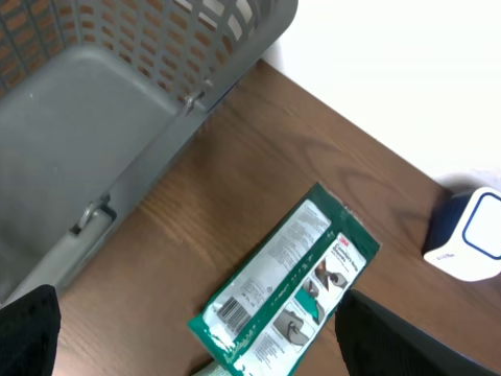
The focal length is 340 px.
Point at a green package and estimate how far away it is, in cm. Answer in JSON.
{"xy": [289, 277], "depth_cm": 46.0}
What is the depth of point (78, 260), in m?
0.185
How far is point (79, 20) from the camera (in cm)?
47.2
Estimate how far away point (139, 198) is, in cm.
21.2
